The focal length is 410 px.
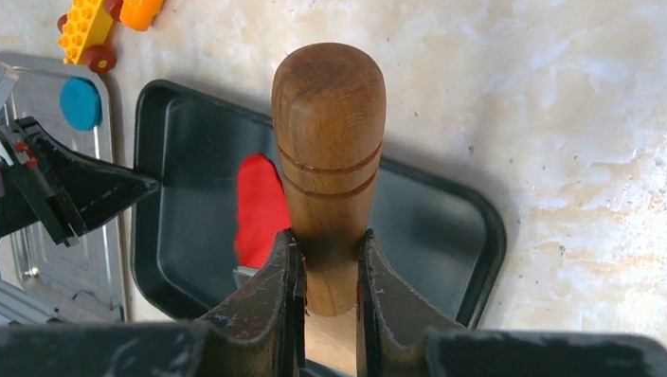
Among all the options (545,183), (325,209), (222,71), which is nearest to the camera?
(325,209)

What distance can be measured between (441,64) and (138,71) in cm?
30.3

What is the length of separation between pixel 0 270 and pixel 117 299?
12.62 inches

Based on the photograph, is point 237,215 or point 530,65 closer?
point 530,65

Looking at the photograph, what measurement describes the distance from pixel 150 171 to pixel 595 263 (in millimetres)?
392

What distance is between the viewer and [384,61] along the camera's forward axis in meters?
0.283

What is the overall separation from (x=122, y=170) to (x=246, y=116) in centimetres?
13.8

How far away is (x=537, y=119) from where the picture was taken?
0.243 m

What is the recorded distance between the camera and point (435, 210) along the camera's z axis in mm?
288

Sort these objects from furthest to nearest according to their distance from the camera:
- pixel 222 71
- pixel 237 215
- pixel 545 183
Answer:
1. pixel 237 215
2. pixel 222 71
3. pixel 545 183

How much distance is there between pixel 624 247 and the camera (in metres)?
0.235

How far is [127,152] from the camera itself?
44.6 cm

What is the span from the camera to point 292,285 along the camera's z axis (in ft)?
0.319

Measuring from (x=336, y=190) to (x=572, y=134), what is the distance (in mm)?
192

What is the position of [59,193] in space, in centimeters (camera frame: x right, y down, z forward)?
(-22.2, 0.4, 33.6)

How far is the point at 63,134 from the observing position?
497 mm

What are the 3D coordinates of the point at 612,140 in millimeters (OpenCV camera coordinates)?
(159, -27, 226)

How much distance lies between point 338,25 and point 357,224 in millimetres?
214

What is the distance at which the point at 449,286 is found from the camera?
29.6 cm

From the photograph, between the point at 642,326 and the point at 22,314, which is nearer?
the point at 642,326

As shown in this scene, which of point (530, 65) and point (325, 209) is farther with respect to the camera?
point (530, 65)

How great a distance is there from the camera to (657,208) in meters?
0.223

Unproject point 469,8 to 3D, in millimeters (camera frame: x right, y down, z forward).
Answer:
(84, -111, 248)
